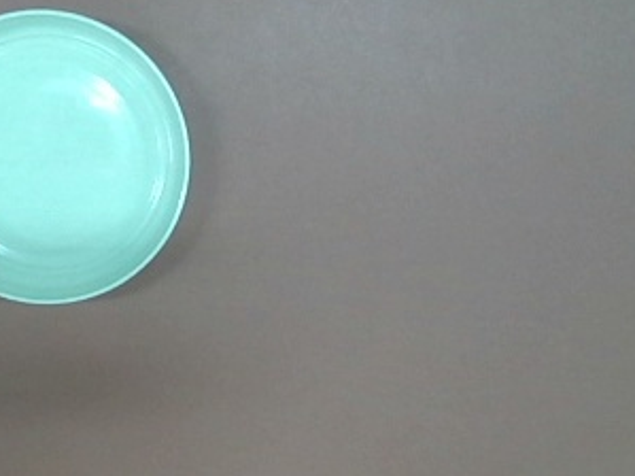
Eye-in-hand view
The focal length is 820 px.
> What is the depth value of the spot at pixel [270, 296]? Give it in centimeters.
Roughly 60.1 cm from the viewpoint.
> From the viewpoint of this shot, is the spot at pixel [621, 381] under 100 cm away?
Yes
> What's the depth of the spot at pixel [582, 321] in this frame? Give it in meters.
Estimated at 0.637 m.
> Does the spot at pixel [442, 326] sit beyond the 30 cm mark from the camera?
Yes
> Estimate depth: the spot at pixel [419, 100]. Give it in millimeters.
It's 597 mm away.
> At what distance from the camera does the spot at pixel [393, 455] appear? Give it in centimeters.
It's roughly 63.2 cm from the lens.
